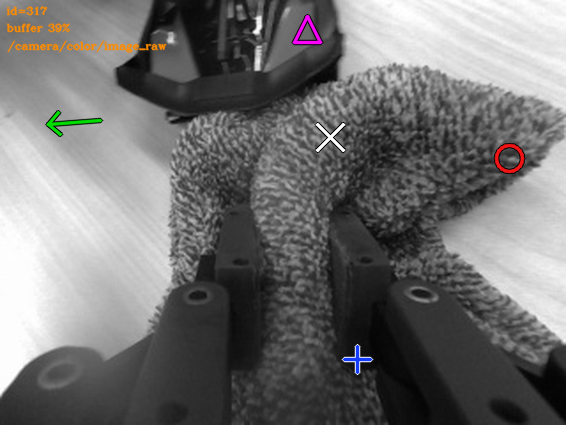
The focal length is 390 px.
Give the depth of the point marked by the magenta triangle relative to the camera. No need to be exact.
The distance from the camera to the point marked by the magenta triangle comes out to 112 millimeters.
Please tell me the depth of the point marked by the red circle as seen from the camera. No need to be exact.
Measured from the camera, the point marked by the red circle is 82 millimeters away.
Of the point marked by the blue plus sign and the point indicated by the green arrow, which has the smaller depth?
Looking at the point marked by the blue plus sign and the point indicated by the green arrow, the camera sits closer to the point marked by the blue plus sign.
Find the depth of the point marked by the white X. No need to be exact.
The point marked by the white X sits 87 millimeters from the camera.
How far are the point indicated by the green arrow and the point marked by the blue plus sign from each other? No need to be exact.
The point marked by the blue plus sign lies at a distance from the point indicated by the green arrow of about 152 millimeters.
